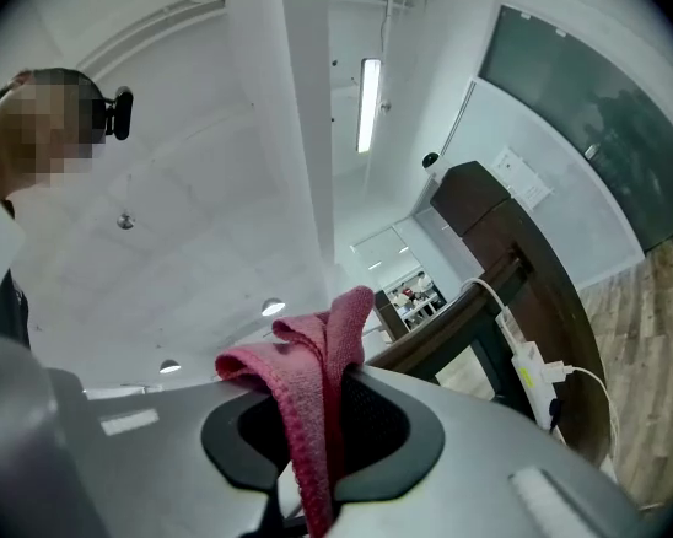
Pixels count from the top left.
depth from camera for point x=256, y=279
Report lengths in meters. Estimated at 4.109 meters.
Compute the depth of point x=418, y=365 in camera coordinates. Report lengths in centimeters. It's about 24.5 centimeters away.
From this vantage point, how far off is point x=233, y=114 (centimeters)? Estimated at 150.6 centimeters.
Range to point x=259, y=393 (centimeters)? Maybe 6.6 centimeters.
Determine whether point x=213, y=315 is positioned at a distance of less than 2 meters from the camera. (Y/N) N
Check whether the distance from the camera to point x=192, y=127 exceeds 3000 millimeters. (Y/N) N
